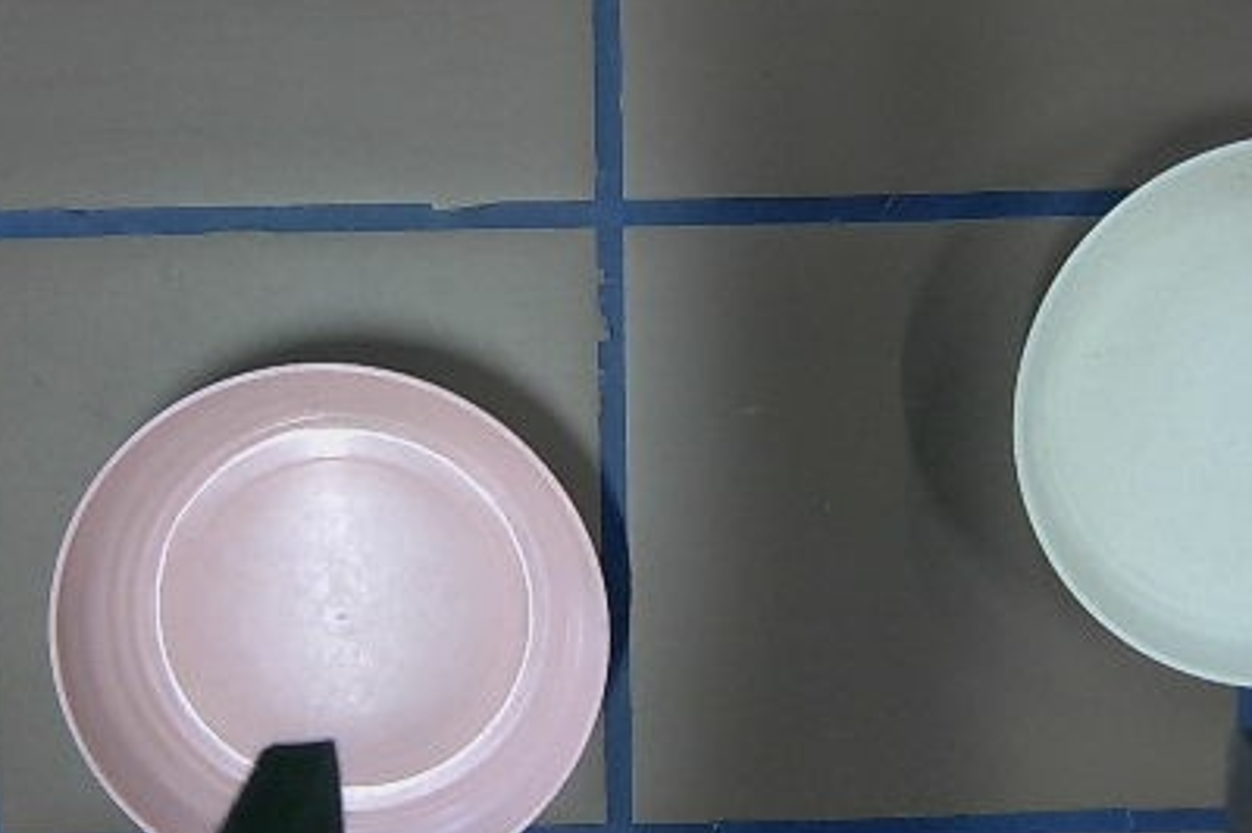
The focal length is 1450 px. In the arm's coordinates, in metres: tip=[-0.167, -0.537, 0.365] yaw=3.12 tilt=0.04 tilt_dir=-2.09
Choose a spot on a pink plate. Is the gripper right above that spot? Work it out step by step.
Pink plate: at (323, 552)
Where the gripper would land: (685, 324)
Offset right in the image ≈ -0.137 m
Offset up in the image ≈ -0.083 m
Image right, in the arm's axes = (cos(yaw), sin(yaw)) = (cos(3.12), sin(3.12)) = (-1.000, 0.022)
Image up, in the arm's axes = (-sin(yaw), cos(yaw)) = (-0.022, -1.000)
Move = offset right × image right + offset up × image up = -0.137 × (-1.000, 0.022) + (-0.083) × (-0.022, -1.000) = (0.139, 0.080) m
Target = tip + move = (-0.167, -0.537) + (0.139, 0.080) = (-0.028, -0.457) m
Length of the move = √(0.139² + 0.080²) = 0.160 m
Lined up (within 0.02 m)? 0.160 ≥ 0.02, so no
